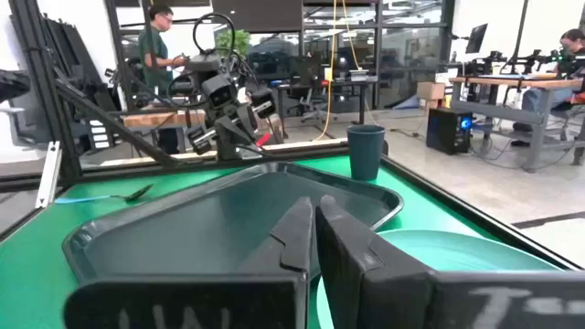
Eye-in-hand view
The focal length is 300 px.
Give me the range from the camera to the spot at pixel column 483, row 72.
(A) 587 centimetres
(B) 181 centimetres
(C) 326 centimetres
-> C
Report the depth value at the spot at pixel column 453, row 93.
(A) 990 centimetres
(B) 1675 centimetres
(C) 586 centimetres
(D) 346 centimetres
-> D
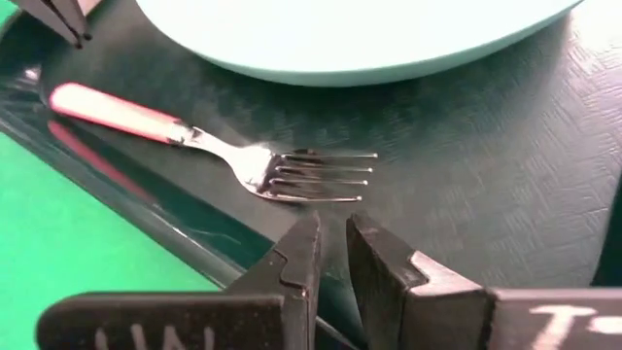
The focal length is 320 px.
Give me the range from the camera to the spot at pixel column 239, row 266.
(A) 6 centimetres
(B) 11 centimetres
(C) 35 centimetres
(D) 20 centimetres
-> B
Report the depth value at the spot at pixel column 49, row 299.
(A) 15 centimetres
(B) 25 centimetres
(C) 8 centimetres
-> A
